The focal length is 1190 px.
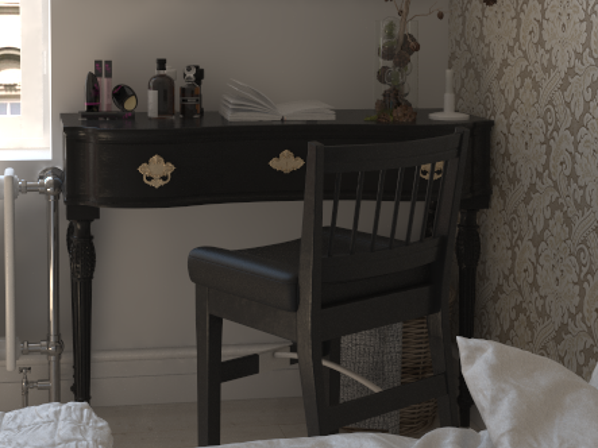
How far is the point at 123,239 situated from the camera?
3302 millimetres

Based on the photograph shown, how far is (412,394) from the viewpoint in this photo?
2592 millimetres

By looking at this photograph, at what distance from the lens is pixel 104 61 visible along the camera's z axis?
10.3ft

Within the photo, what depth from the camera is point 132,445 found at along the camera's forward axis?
3085 millimetres

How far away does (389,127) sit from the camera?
2.98 metres

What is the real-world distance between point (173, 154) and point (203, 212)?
497 millimetres

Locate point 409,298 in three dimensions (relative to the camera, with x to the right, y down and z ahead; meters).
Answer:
(0.23, 0.16, 2.60)

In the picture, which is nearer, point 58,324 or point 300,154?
point 300,154

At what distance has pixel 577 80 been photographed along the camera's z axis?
264 cm

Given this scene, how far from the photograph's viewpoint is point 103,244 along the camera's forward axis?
3291 millimetres

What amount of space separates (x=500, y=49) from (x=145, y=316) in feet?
3.99

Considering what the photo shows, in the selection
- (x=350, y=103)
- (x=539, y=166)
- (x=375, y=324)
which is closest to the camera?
(x=375, y=324)

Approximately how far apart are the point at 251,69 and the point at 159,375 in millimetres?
896

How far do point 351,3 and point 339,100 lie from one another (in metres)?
0.28

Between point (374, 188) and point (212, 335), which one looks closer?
point (212, 335)

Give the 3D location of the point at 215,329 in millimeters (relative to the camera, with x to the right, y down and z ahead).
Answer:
(-185, 230, 2648)

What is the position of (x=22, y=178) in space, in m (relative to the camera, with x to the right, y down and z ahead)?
(-0.75, -0.12, 3.21)

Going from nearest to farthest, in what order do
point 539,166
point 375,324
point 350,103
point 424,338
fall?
point 375,324 < point 539,166 < point 424,338 < point 350,103

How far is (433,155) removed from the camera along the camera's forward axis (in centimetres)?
249

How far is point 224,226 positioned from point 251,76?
428 millimetres

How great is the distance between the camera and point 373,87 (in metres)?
3.16

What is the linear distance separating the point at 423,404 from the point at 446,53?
3.21ft

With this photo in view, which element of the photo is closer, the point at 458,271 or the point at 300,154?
the point at 300,154
